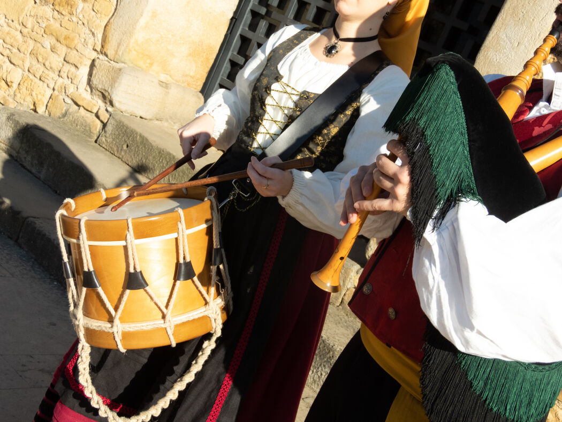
Measured point to point, the black choker necklace at (337, 47) and the wooden drumstick at (225, 177) are 0.4 m apart.
Measured point to point, the puffed white sleeve at (356, 153) and the wooden drum at (143, 268) are 0.4 m apart.
Measured point to point, the spot at (254, 221) and the spot at (437, 346) are 0.5 m apart.
Measured point to point, the spot at (262, 281) and the spot at (7, 320) are 1.0 m apart.
The black choker necklace at (337, 47) sits 1.7 m from the camera.
Seen from the camera, the wooden drum at (143, 268) lies at a depth of 1.4 m.
